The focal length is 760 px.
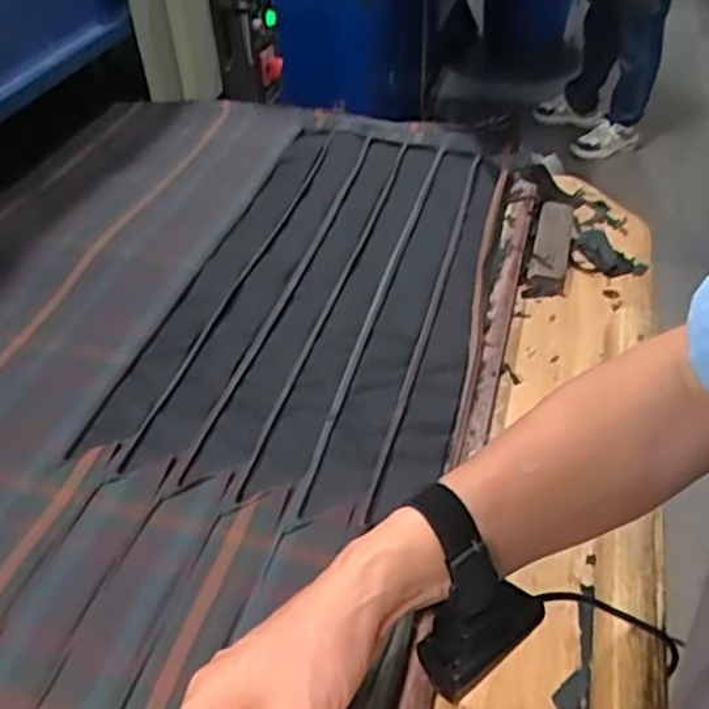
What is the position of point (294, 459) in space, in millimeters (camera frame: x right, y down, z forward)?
(-46, 81, 587)

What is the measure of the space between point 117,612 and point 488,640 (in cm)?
24.0

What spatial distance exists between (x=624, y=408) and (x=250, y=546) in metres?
0.266

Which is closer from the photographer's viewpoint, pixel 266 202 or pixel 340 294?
pixel 340 294

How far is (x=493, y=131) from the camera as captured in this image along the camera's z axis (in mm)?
940

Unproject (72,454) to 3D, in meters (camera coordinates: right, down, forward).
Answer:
(-0.219, 0.078, 0.588)

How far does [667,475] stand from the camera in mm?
421

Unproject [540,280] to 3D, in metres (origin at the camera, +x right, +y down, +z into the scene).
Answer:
(0.196, -0.078, 0.798)

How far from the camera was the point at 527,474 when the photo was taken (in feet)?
1.306

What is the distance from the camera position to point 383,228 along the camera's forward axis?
2.747 ft

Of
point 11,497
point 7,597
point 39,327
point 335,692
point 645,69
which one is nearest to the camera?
point 335,692

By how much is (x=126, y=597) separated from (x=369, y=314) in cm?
34.1

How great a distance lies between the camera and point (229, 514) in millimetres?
545

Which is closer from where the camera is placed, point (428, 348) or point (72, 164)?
point (428, 348)

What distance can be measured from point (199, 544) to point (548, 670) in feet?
0.817

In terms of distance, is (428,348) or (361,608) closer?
(361,608)

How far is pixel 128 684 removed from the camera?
17.72 inches

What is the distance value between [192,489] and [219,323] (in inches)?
7.59

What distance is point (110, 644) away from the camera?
46.8 cm

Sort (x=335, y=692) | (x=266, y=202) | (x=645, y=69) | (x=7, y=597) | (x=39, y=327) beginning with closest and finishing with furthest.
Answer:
1. (x=335, y=692)
2. (x=7, y=597)
3. (x=39, y=327)
4. (x=266, y=202)
5. (x=645, y=69)

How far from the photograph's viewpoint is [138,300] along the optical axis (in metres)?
0.715

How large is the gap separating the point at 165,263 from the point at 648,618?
0.542m

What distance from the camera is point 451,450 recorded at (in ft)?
1.974
